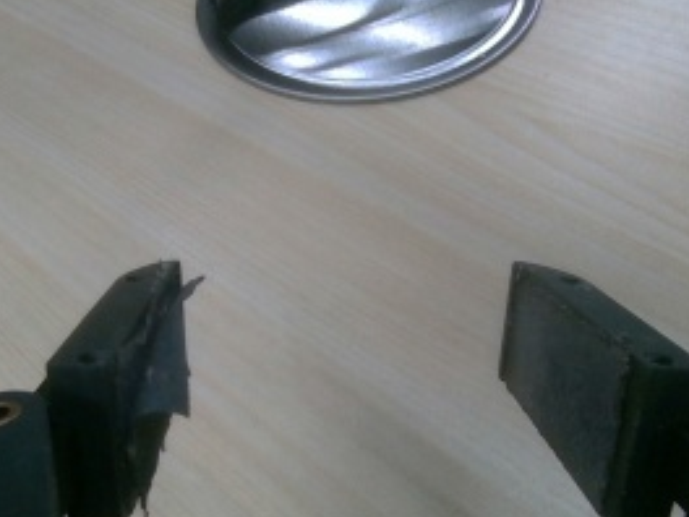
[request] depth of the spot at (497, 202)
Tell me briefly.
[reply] 0.185 m from the camera.
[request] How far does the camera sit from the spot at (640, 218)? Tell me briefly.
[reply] Roughly 0.179 m.
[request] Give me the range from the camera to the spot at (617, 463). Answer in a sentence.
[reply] That's 0.074 m.
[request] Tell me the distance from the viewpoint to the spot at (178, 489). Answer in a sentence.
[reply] The depth is 0.142 m.
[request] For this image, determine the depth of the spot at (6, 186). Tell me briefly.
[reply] Roughly 0.200 m.
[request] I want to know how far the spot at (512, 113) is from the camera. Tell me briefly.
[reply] Estimated at 0.205 m.
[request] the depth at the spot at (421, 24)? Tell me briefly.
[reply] About 0.227 m from the camera.
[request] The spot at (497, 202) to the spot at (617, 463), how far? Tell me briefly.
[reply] Roughly 0.120 m.
